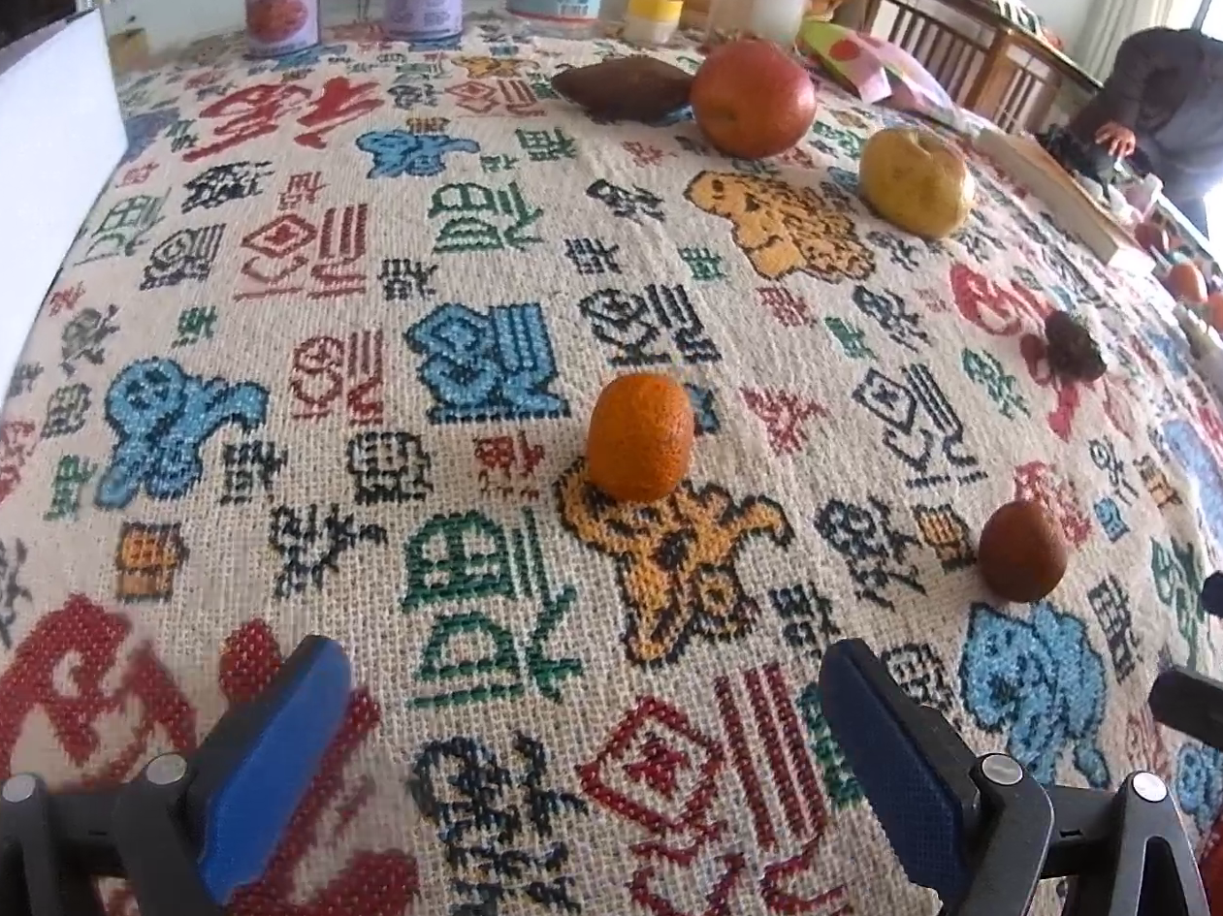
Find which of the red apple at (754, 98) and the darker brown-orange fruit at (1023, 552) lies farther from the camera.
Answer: The red apple.
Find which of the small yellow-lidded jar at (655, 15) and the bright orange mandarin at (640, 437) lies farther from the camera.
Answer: The small yellow-lidded jar.
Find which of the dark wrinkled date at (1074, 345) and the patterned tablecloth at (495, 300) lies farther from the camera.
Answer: The dark wrinkled date.
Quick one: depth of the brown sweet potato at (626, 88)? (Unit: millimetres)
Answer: 281 millimetres.
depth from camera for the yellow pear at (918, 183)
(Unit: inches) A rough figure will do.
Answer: 10 inches.
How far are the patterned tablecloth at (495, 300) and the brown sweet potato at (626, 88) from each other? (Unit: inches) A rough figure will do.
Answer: 7 inches.
